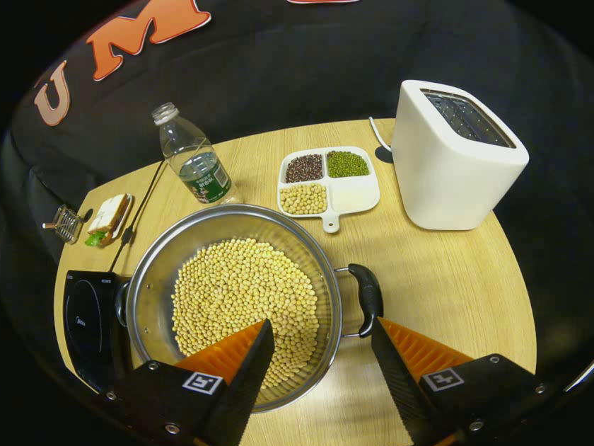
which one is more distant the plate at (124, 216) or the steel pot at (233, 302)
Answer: the plate
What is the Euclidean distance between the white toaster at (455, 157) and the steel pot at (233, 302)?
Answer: 0.308m
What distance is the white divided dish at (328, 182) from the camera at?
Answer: 0.331m
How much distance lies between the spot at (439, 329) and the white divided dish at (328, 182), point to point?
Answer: 0.273m
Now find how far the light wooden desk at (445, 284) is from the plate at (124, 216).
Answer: 0.614m
